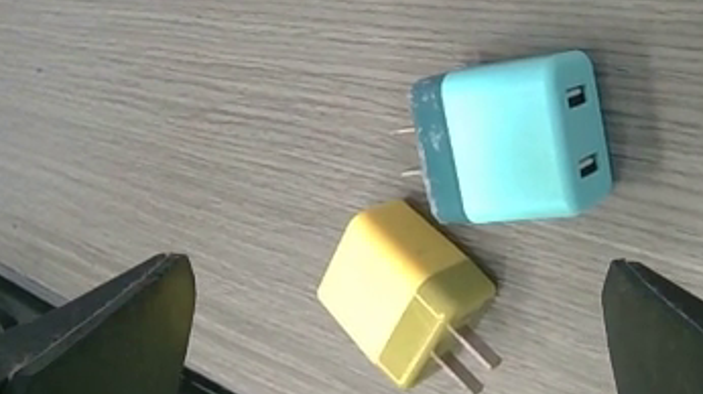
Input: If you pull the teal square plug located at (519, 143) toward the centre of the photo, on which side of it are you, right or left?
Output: left
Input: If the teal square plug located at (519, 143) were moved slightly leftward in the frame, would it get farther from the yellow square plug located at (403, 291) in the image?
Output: no
